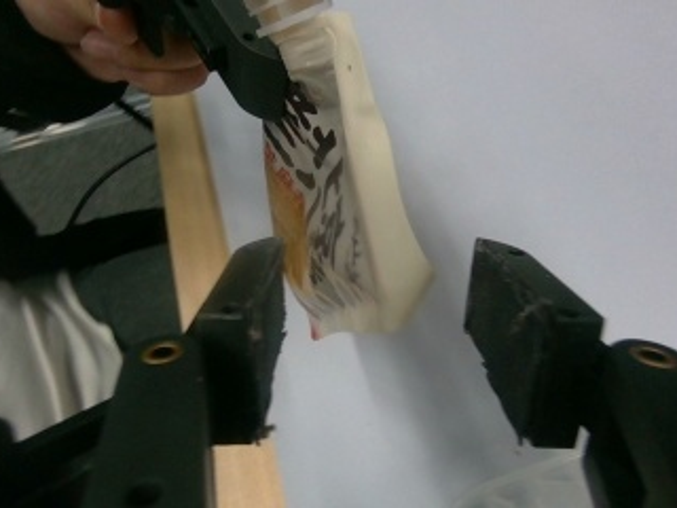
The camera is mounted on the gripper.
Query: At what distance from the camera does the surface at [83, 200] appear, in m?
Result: The camera is 1.135 metres from the surface at [83, 200].
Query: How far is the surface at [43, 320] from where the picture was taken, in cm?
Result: The surface at [43, 320] sits about 35.8 centimetres away.
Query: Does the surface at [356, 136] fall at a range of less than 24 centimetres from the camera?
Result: yes
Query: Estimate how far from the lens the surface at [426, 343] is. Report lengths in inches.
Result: The camera is 11.6 inches from the surface at [426, 343].
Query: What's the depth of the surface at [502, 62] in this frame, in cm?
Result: About 40.6 centimetres.
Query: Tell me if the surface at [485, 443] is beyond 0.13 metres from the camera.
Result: yes
